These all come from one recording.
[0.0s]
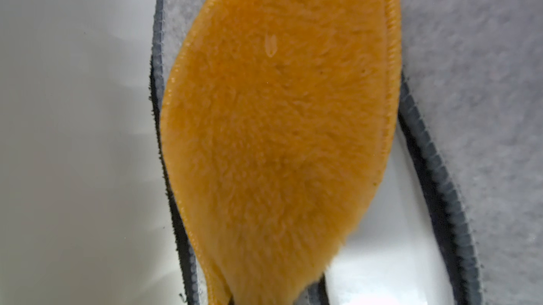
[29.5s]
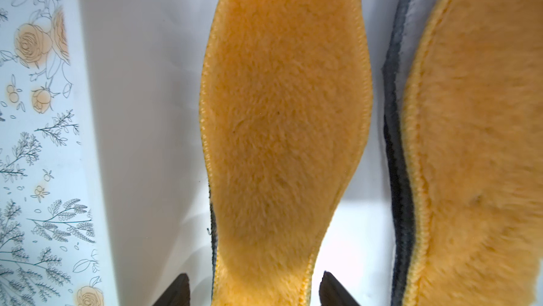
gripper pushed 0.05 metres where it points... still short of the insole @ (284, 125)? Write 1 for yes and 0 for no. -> 0
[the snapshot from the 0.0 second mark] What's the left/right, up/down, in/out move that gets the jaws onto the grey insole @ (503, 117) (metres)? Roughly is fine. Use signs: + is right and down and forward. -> 0.08, -0.06, 0.02
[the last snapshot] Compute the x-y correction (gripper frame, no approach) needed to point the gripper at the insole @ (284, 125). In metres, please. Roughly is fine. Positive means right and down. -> 0.01, -0.06
